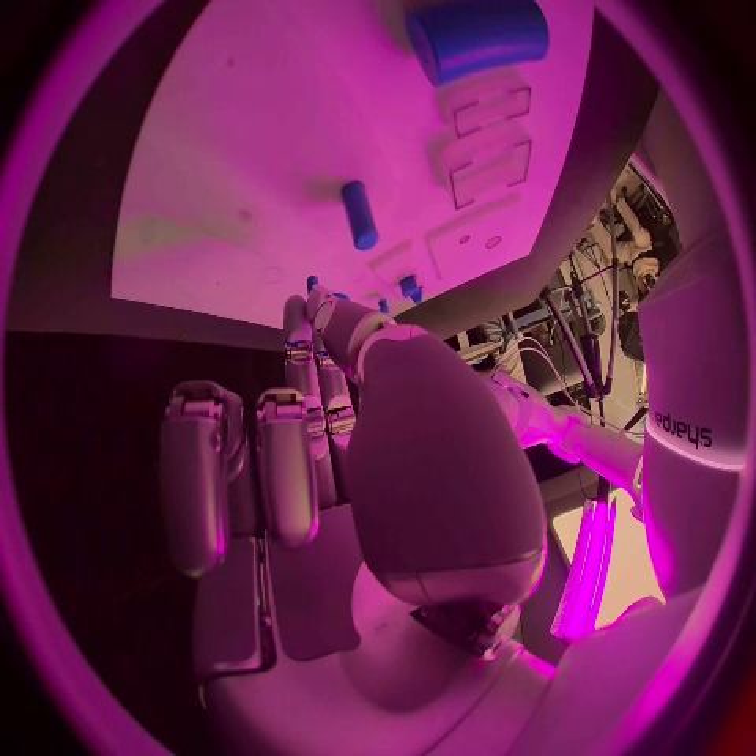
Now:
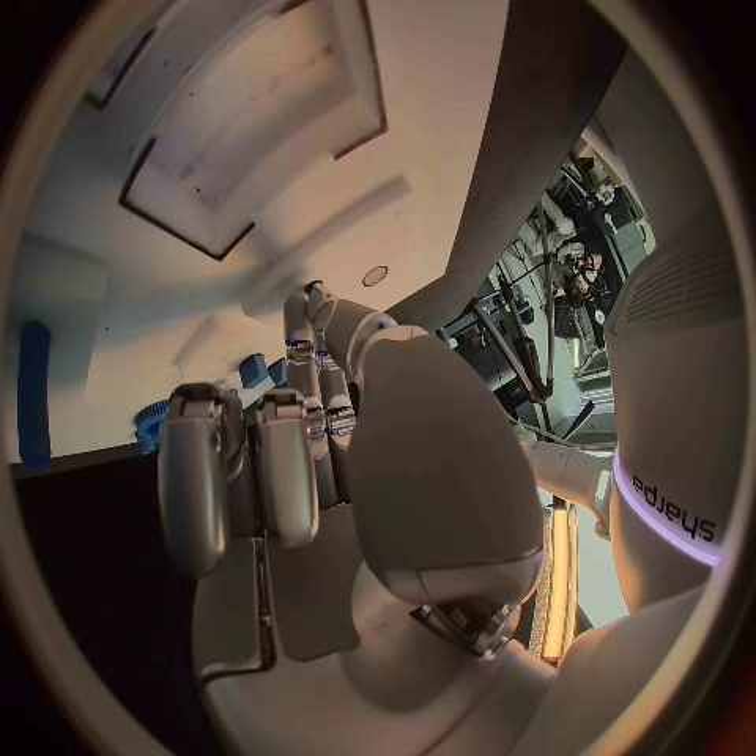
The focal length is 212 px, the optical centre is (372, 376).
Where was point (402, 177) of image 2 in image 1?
[518, 190]
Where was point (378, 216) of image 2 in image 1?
[505, 208]
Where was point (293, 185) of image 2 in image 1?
[488, 189]
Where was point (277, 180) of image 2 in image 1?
[485, 185]
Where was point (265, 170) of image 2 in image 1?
[484, 181]
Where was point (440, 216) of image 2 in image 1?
[532, 213]
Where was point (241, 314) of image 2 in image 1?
[422, 242]
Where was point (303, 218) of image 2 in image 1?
[475, 200]
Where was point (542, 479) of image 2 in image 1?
[589, 459]
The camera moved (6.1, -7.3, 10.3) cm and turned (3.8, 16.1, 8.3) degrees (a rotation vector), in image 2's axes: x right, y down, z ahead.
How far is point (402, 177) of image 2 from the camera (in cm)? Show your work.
In image 1: (518, 190)
Lens distortion: too large to triangulate
Depth ≈ 9.0 cm
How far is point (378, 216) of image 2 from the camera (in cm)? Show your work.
In image 1: (505, 208)
Lens distortion: too large to triangulate
Depth ≈ 10.4 cm
